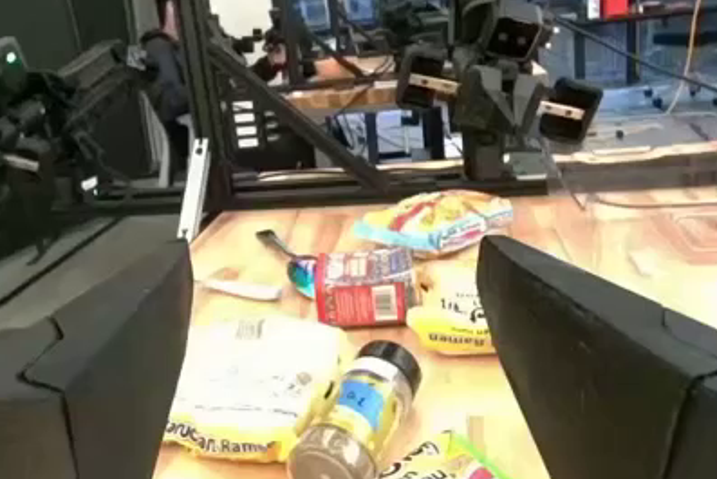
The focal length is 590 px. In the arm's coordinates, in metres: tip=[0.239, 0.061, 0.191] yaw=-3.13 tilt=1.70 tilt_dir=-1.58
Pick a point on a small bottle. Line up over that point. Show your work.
Small bottle: at (335, 460)
Going straight down, the gripper lands: below the picture
Error right in the picture ≈ -0.018 m
Error up in the picture ≈ 0.151 m
Picture right, in the arm's axes = (cos(yaw), sin(yaw)) = (cos(-3.13), sin(-3.13)) = (-1.000, -0.012)
Picture up, in the arm's axes = (-sin(yaw), cos(yaw)) = (0.012, -1.000)
Move = error right × picture right + error up × picture up = -0.018 × (-1.000, -0.012) + 0.151 × (0.012, -1.000) = (0.020, -0.151) m
Goal = tip + move = (0.239, 0.061) + (0.020, -0.151) = (0.259, -0.090) m
Length of the move = √(0.020² + (-0.151)²) = 0.152 m
Lined up before the move (within 0.02 m)? 0.152 ≥ 0.02, so no
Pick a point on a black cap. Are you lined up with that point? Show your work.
Black cap: at (387, 351)
Going straight down, the gripper lands: below the picture
Error right in the picture ≈ 0.022 m
Error up in the picture ≈ 0.229 m
Picture right, in the arm's axes = (cos(yaw), sin(yaw)) = (cos(-3.13), sin(-3.13)) = (-1.000, -0.012)
Picture up, in the arm's axes = (-sin(yaw), cos(yaw)) = (0.012, -1.000)
Move = error right × picture right + error up × picture up = 0.022 × (-1.000, -0.012) + 0.229 × (0.012, -1.000) = (-0.019, -0.229) m
Goal = tip + move = (0.239, 0.061) + (-0.019, -0.229) = (0.220, -0.168) m
Length of the move = √((-0.019)² + (-0.229)²) = 0.230 m
Lined up (within 0.02 m)? 0.230 ≥ 0.02, so no
